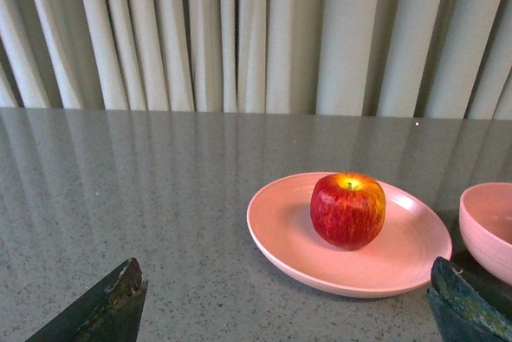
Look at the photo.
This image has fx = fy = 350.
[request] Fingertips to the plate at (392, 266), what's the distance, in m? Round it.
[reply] 0.25 metres
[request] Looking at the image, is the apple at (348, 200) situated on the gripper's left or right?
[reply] Right
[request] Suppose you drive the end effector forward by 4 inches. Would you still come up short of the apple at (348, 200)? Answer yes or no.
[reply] Yes
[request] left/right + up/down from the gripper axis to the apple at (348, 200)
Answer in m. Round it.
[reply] 0.08 metres to the right, 0.09 metres down
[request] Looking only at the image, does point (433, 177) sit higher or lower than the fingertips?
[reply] Higher
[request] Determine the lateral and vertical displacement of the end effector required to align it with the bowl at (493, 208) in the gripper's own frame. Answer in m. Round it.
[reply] 0.25 metres to the right, 0.13 metres down
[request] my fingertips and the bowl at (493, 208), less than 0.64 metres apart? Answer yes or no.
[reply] Yes
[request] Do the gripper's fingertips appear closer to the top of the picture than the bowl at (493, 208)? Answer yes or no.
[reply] No
